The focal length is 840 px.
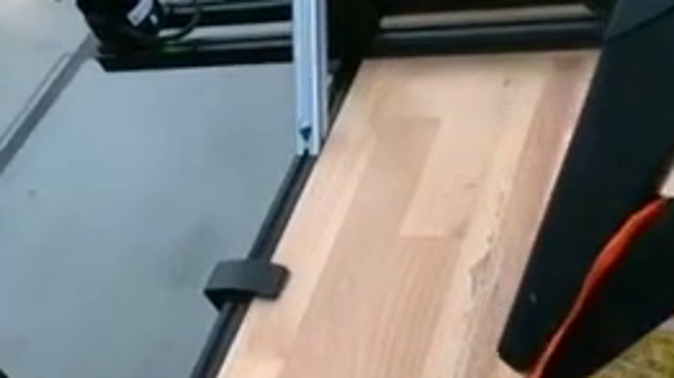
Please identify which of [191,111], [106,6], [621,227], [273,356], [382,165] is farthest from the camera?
[191,111]

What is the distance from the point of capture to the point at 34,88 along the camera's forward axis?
2.700m

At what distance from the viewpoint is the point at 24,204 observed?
90.39 inches

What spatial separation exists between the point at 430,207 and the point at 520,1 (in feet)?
0.659

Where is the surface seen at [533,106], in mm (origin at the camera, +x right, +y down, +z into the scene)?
(142, -58, 606)

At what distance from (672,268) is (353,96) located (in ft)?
1.995

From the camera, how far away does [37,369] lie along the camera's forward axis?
183.4 cm

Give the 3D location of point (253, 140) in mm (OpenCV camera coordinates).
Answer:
(-208, -116, 2118)

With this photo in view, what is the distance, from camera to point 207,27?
81.9 centimetres

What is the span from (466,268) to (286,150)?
0.213 meters

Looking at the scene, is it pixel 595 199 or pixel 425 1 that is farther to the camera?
pixel 425 1

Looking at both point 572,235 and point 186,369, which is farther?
point 186,369

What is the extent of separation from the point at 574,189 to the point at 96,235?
2.098 metres

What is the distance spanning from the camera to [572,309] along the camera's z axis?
0.291ft

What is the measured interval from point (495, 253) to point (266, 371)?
0.165 metres

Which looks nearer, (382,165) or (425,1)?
(382,165)

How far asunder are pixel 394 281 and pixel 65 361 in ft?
4.815

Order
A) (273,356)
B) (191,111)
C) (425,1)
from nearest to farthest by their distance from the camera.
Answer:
(273,356) < (425,1) < (191,111)

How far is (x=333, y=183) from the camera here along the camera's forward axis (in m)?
0.626

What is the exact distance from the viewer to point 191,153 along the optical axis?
2179mm

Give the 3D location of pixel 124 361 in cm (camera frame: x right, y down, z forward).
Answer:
(-45.3, 37.0, 175.5)

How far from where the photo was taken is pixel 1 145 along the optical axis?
8.340 ft

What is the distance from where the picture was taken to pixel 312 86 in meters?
0.655
